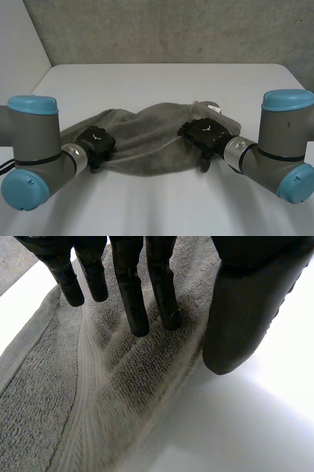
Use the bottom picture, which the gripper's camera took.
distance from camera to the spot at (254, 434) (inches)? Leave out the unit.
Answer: 6.0
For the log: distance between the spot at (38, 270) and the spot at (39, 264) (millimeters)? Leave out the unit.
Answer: 39
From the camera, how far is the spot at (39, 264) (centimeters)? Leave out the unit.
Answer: 53.7
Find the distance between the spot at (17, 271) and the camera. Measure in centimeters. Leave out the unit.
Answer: 53.9
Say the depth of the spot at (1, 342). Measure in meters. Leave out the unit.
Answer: 0.364
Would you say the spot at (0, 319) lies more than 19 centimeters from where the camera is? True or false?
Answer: true
